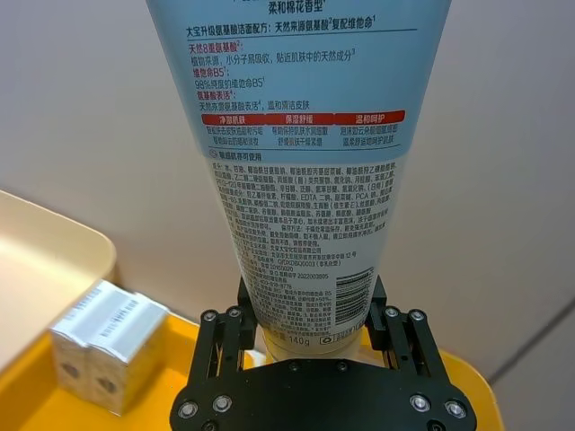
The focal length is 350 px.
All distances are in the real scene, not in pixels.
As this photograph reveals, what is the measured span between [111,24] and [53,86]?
0.324 feet

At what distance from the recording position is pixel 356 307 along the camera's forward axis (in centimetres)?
13.5

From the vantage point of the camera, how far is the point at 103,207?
0.390 m

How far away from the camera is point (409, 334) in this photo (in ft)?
0.478

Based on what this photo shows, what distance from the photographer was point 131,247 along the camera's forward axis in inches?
16.10

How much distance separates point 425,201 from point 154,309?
9.79 inches

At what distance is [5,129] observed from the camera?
0.376 meters

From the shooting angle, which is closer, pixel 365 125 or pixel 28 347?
pixel 365 125

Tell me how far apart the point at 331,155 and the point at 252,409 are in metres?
0.079

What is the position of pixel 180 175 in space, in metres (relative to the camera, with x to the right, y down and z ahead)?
(-0.103, -0.038, 0.333)

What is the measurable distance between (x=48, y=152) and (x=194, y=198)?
0.177 meters

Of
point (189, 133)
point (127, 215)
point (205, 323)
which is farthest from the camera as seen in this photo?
point (127, 215)

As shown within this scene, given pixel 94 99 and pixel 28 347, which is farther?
pixel 94 99

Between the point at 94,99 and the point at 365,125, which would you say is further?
the point at 94,99

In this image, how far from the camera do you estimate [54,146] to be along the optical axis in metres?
0.367

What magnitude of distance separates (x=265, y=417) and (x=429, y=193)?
8.32 inches

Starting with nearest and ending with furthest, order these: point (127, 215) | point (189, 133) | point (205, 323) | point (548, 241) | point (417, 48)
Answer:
point (417, 48), point (205, 323), point (548, 241), point (189, 133), point (127, 215)

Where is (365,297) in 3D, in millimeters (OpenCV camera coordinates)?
(29, 32, 135)

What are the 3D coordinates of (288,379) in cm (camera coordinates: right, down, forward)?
(0.0, 5.4, 11.5)

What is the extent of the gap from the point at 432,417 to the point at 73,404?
354 mm

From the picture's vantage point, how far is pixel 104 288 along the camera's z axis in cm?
32.1

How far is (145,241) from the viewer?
1.302ft

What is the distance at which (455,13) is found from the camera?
0.205 m
